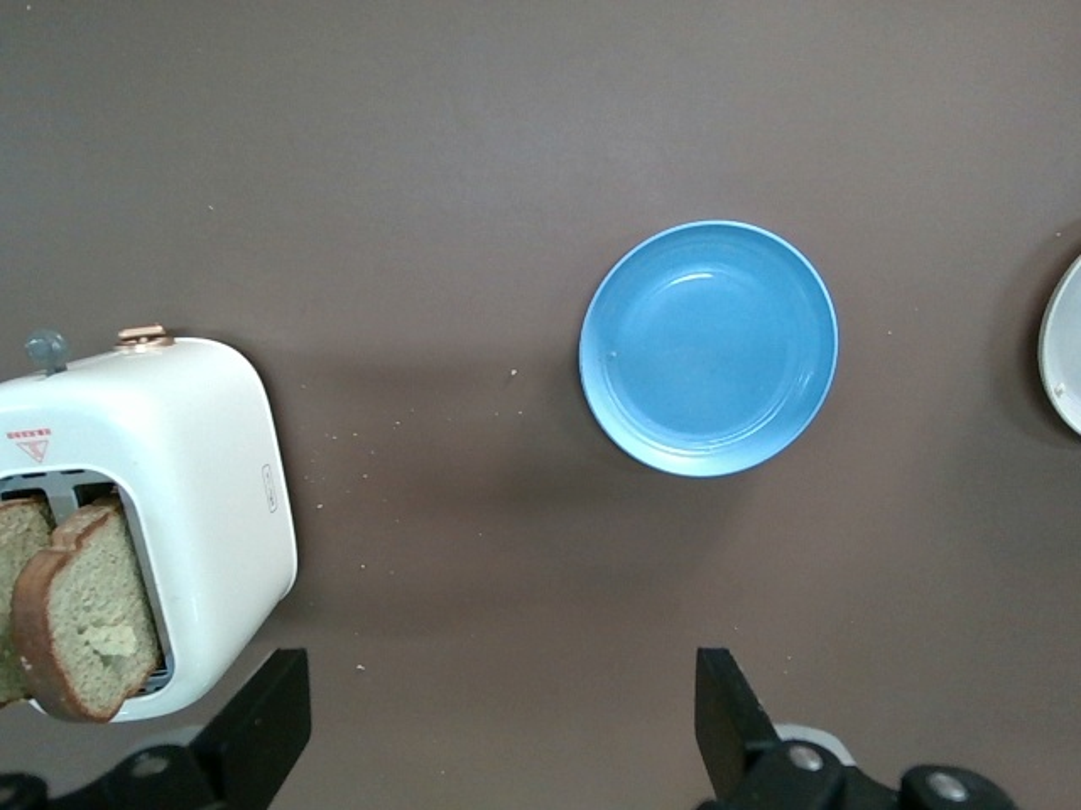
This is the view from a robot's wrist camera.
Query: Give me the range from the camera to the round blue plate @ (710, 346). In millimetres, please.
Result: 514 millimetres
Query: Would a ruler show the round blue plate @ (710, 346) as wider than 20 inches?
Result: nope
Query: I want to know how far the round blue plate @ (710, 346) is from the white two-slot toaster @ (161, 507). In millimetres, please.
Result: 392 millimetres
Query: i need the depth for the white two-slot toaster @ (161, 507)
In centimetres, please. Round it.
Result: 38 centimetres
